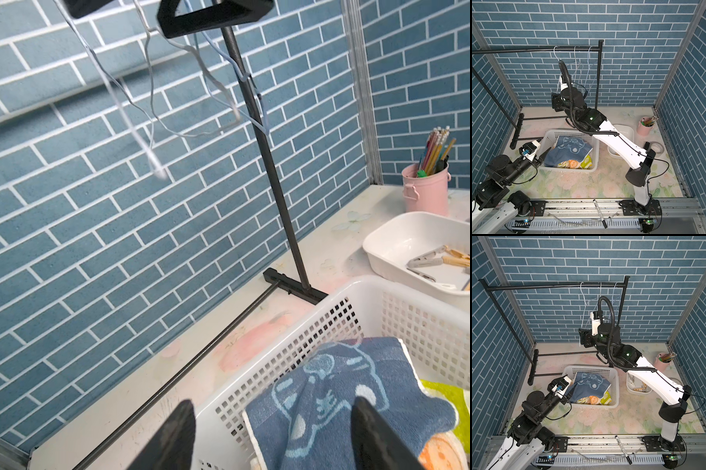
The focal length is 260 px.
<question>What's the forward offset of the blue towel at x=332, y=391 from the fingertips along the tool axis? I need it in cm. A rough figure will do. Format: JSON</question>
<answer>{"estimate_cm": 14}</answer>
<question>Align with the blue towel at x=332, y=391: left or right? Format: JSON</question>
<answer>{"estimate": "right"}</answer>
